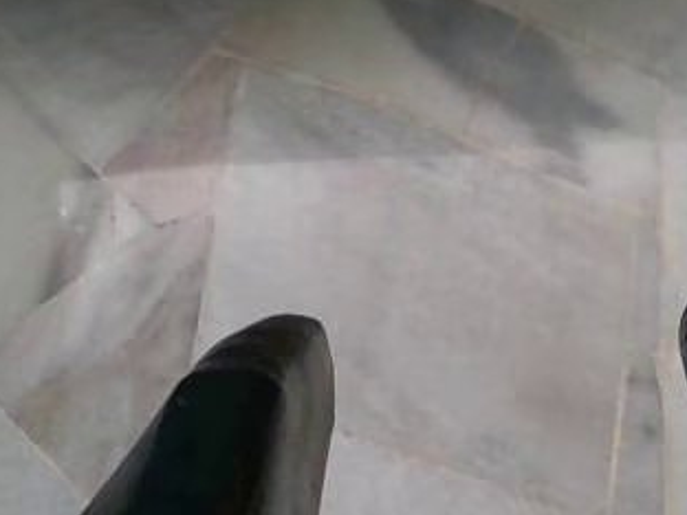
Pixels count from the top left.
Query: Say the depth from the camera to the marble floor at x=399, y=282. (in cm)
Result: 65.1
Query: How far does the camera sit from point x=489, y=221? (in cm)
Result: 66.1
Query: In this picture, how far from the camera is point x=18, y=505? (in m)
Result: 0.614
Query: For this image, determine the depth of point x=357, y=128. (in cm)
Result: 66.0
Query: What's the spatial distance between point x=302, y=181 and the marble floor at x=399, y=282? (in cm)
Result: 10.3
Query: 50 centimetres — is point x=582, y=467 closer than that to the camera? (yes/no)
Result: no
